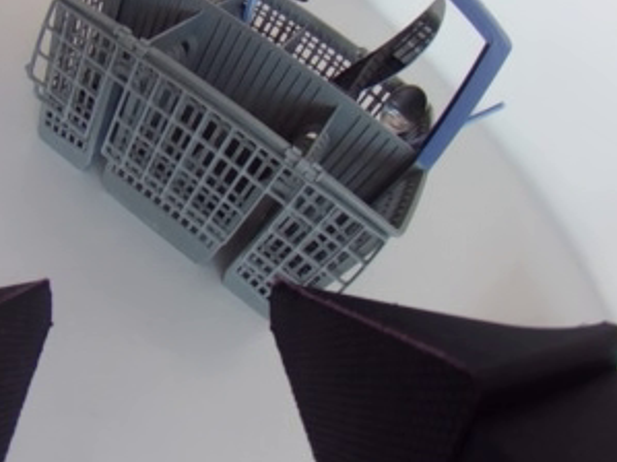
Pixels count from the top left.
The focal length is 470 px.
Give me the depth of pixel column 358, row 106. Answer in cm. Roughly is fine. 27 centimeters
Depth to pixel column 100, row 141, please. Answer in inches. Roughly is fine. 10 inches
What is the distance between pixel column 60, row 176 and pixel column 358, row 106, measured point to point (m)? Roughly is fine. 0.19 meters
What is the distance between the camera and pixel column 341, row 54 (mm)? 320 millimeters
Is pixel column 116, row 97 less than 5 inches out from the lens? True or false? False
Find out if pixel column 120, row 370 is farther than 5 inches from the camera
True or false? True
